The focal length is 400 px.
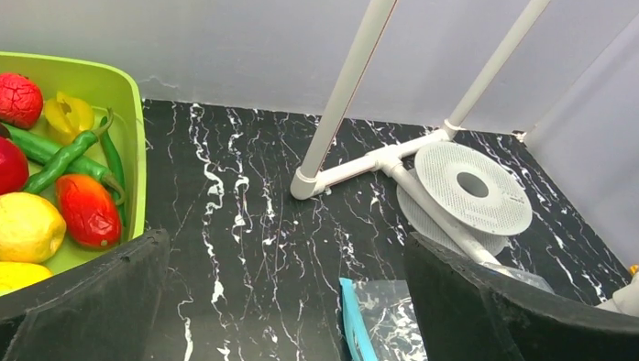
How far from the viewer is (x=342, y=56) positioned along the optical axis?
69.5 centimetres

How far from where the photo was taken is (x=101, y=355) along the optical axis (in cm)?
9.4

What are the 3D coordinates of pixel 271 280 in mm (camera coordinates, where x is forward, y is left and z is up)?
(478, 59, -123)

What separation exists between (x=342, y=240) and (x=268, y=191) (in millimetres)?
130

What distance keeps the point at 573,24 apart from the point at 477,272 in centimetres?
86.8

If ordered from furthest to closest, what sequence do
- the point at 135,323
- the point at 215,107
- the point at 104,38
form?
the point at 215,107
the point at 104,38
the point at 135,323

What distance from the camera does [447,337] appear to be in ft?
0.366

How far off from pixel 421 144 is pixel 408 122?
0.125 metres

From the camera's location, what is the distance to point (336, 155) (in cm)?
69.5

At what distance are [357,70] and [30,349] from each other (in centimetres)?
40.8

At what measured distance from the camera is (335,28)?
654 mm

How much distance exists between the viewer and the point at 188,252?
1.534 ft

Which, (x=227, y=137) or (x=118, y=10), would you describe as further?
(x=227, y=137)

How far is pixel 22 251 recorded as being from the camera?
1.158 feet

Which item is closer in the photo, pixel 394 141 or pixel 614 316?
pixel 614 316

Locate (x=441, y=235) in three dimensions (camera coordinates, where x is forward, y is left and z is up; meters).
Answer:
(0.627, -0.188, -0.085)

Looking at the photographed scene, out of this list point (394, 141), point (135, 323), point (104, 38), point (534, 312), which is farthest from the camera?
point (394, 141)

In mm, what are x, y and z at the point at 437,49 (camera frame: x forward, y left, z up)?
(749, -215, 239)

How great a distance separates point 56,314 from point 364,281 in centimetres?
47.4

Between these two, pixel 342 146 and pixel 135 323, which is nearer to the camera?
pixel 135 323

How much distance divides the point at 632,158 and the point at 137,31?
0.898m

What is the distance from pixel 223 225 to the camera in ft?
1.680

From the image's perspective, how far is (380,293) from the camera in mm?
518
